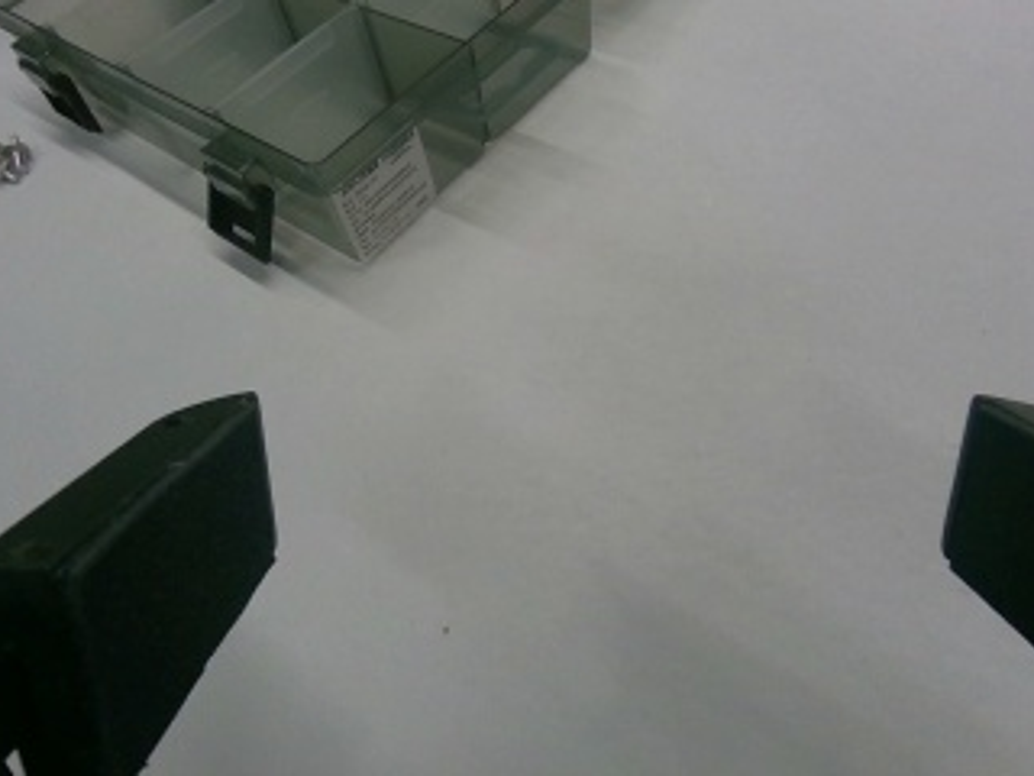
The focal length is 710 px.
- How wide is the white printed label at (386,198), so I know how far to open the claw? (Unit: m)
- It measures about 0.032 meters.
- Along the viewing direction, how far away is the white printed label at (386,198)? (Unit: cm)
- 21.1 centimeters from the camera.
